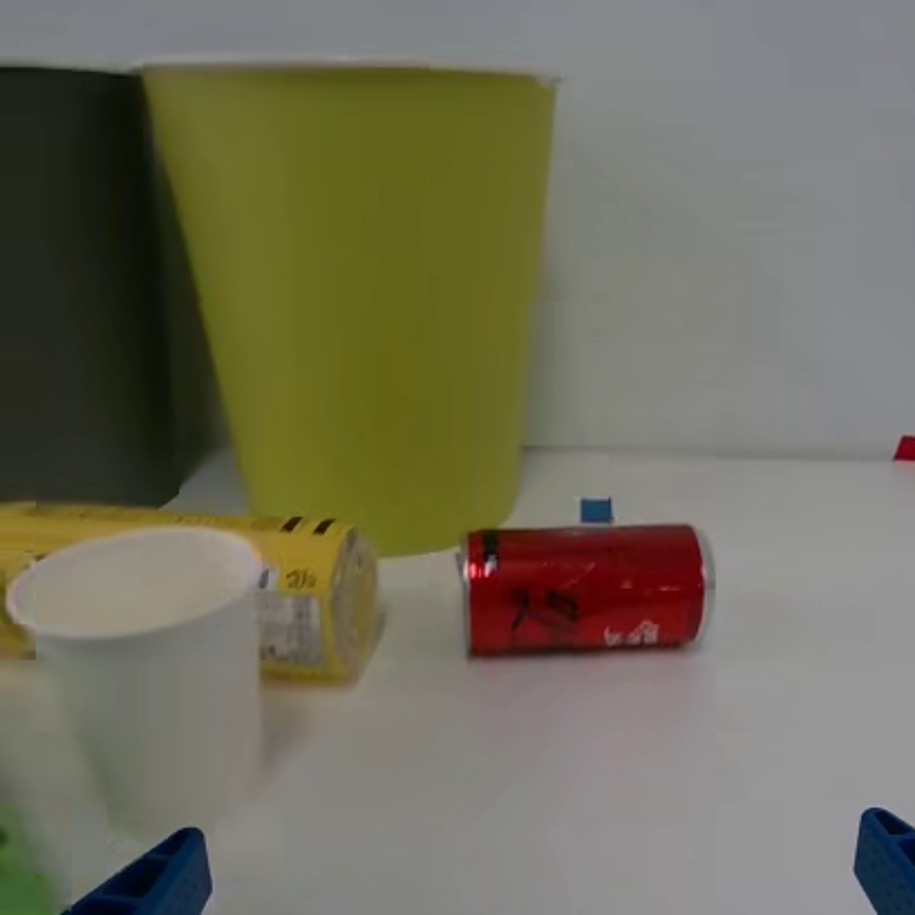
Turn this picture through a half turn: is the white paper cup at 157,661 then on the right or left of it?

right

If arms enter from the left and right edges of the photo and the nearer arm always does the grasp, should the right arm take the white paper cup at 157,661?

no

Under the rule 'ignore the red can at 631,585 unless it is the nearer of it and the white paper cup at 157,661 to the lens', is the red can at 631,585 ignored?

yes

